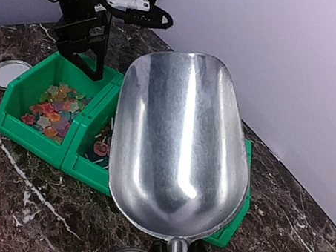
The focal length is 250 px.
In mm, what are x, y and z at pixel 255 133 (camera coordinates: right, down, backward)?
(225, 19, -628)

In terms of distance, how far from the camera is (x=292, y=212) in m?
0.450

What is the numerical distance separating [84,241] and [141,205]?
0.235m

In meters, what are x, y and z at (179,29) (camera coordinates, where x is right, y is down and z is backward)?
(0.035, -0.296, -0.741)

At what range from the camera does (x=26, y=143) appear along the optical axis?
30.0cm

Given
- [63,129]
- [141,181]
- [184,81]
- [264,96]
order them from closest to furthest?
[141,181], [184,81], [63,129], [264,96]

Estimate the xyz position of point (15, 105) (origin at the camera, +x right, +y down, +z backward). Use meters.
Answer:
(-0.220, -0.029, -0.322)

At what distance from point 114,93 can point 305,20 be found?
43.2cm

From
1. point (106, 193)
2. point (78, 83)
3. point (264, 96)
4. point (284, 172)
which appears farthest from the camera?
point (264, 96)

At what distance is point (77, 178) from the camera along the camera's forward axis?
303 mm

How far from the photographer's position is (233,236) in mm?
365

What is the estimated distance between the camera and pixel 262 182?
478 mm

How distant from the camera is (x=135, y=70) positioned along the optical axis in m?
0.127

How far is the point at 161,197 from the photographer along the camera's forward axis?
0.094 meters

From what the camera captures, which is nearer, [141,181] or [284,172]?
[141,181]

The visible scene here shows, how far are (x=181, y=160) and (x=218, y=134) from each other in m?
0.020

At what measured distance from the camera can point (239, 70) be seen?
24.55 inches

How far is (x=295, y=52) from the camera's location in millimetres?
503

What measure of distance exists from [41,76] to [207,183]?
352mm

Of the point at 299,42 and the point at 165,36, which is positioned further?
the point at 165,36

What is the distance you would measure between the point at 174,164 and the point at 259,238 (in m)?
0.360

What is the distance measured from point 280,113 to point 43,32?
0.609 metres

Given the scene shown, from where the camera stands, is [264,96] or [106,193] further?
[264,96]
